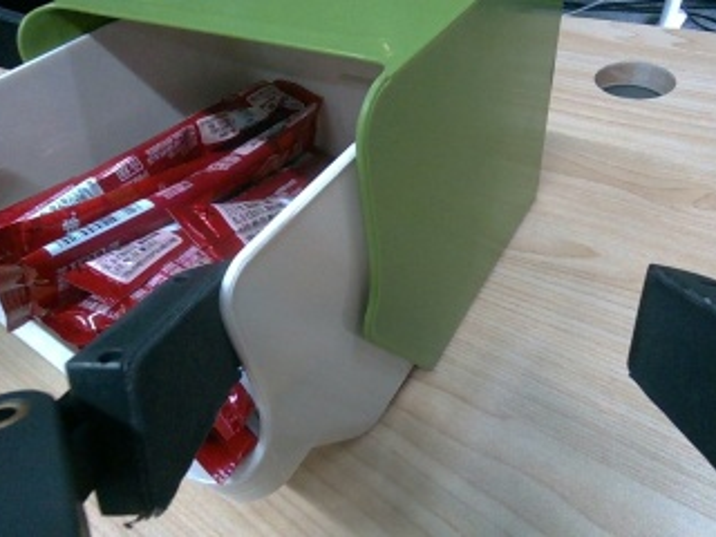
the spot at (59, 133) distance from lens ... 18 cm.
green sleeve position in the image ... (462, 168)
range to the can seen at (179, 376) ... Not in frame.
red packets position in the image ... (139, 249)
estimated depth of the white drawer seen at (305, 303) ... 10 cm.
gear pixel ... Not found.
